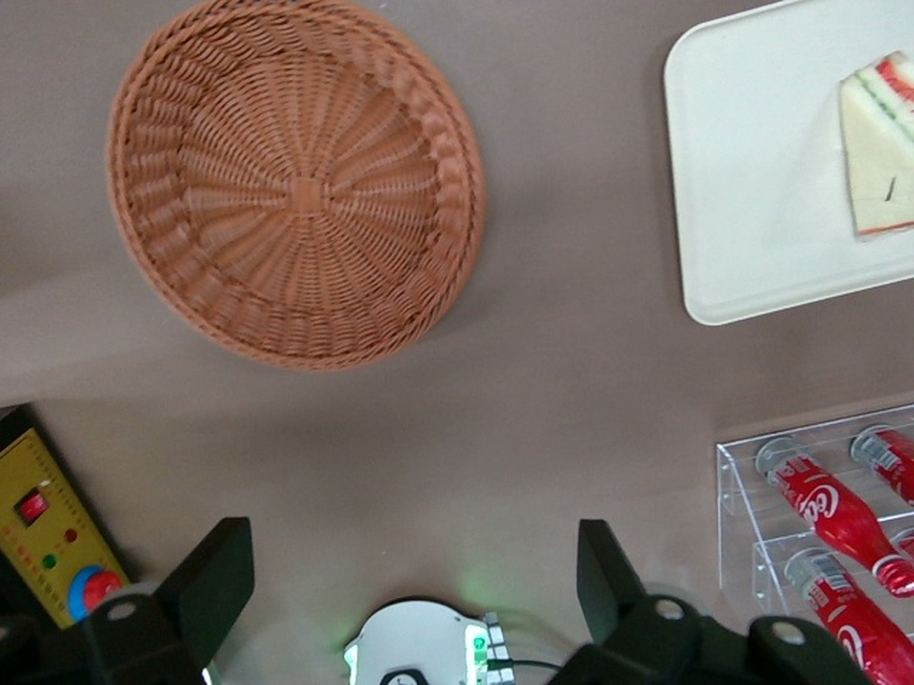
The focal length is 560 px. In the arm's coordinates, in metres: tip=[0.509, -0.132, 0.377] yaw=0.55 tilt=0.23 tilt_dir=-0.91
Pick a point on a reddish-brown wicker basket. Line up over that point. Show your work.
Reddish-brown wicker basket: at (296, 187)
Going straight down, the gripper lands at: (433, 257)
Gap right in the picture ~ -0.115 m
Gap up in the picture ~ 0.059 m
Picture right, in the arm's axes = (cos(yaw), sin(yaw)) = (cos(0.55), sin(0.55)) = (0.853, 0.523)
Picture up, in the arm's axes = (-sin(yaw), cos(yaw)) = (-0.523, 0.853)
Move = gap right * picture right + gap up * picture up = -0.115 * (0.853, 0.523) + 0.059 * (-0.523, 0.853) = (-0.129, -0.010) m
New position = tip + move = (0.509, -0.132) + (-0.129, -0.010) = (0.380, -0.142) m
Length of the move = sqrt((-0.129)**2 + (-0.010)**2) = 0.129 m
Lined up already (within 0.02 m)? 0.129 >= 0.02, so no
